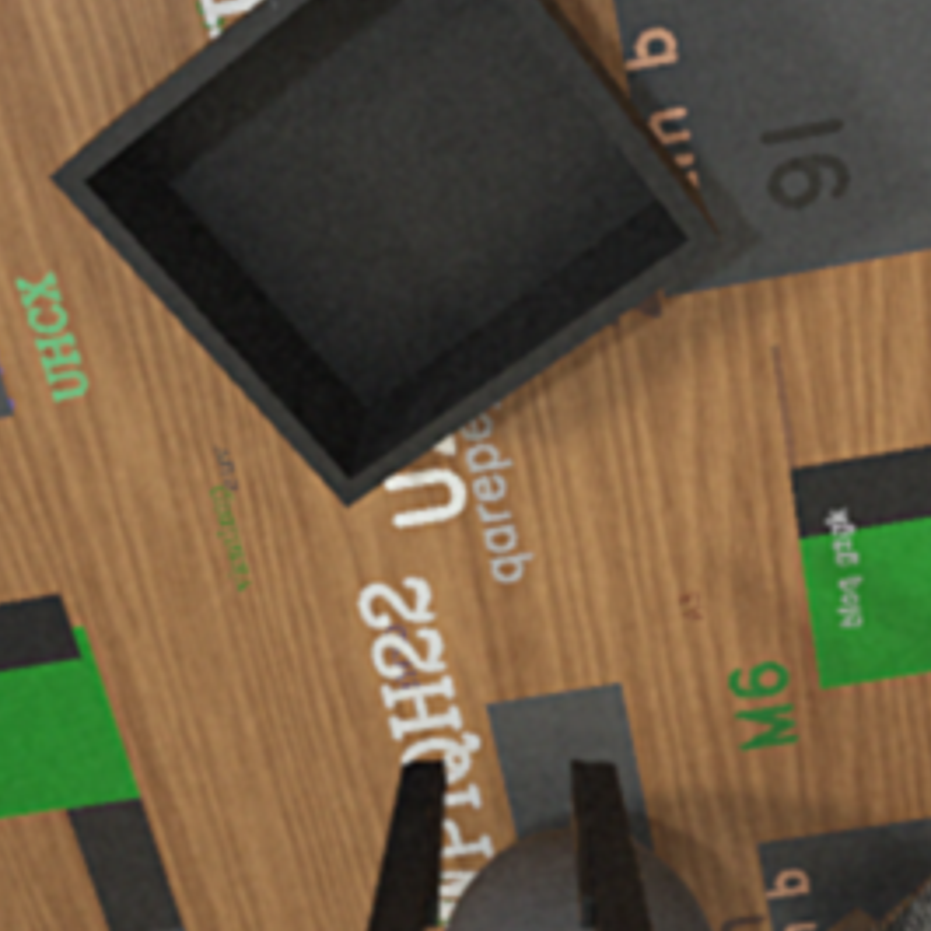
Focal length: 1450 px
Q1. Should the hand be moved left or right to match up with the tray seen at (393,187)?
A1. Left

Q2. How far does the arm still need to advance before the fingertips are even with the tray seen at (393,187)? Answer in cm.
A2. 15 cm

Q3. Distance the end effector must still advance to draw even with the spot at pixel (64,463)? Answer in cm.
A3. 16 cm

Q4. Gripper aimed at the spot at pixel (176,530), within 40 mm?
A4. Nope

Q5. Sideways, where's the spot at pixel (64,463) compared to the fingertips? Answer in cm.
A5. Left: 10 cm

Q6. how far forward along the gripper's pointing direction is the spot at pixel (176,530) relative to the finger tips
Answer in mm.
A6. 156 mm

